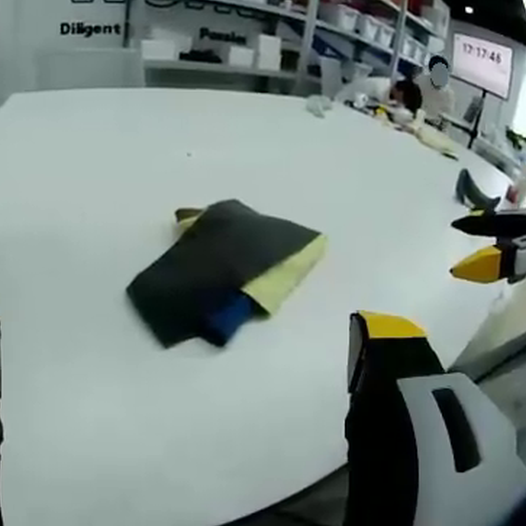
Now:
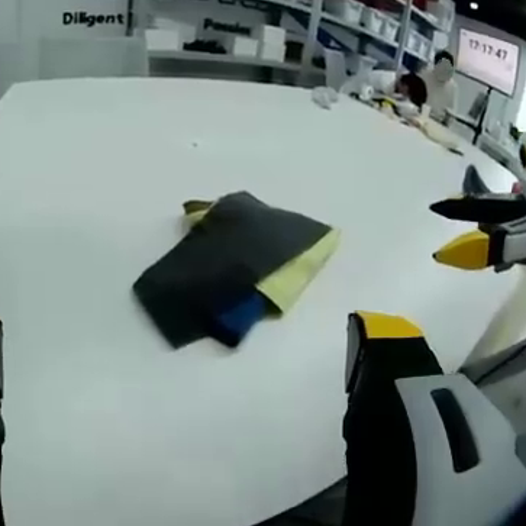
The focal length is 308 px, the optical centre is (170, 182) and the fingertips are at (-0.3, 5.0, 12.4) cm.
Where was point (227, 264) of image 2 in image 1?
[217, 268]
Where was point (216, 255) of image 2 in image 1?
[206, 260]
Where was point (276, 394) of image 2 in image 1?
[264, 392]
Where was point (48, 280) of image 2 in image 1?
[45, 284]
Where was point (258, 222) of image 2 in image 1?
[247, 228]
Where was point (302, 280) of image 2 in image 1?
[289, 283]
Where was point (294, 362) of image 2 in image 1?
[282, 362]
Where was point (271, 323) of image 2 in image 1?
[259, 324]
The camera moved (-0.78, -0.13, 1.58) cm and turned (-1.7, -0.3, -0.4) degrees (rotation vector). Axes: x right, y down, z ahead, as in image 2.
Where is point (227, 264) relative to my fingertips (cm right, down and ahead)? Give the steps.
Same point in image 1: (217, 268)
Lens distortion: small
Without the rotation = (217, 268) rotated by (1.7, 0.3, 0.4) degrees = (218, 259)
Shift in x = 218 - 227 = -9 px, too small to triangulate
Depth ~ 29.5 cm
Right of the camera ~ 5.7 cm
Down from the camera ~ 8.2 cm
Offset = (right, down, depth) - fingertips = (5.7, 8.2, 29.5) - (-0.3, 5.0, 12.4) = (6.0, 3.2, 17.1) cm
Would the fingertips close on that exact spot? no
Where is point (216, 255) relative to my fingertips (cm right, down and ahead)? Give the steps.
Same point in image 1: (206, 260)
Lens distortion: small
Without the rotation = (206, 260) rotated by (1.7, 0.3, 0.4) degrees = (207, 251)
Shift in x = 207 - 216 = -9 px, too small to triangulate
Depth ~ 30.7 cm
Right of the camera ~ 4.7 cm
Down from the camera ~ 7.5 cm
Offset = (right, down, depth) - fingertips = (4.7, 7.5, 30.7) - (-0.3, 5.0, 12.4) = (5.0, 2.5, 18.3) cm
Would the fingertips close on that exact spot? no
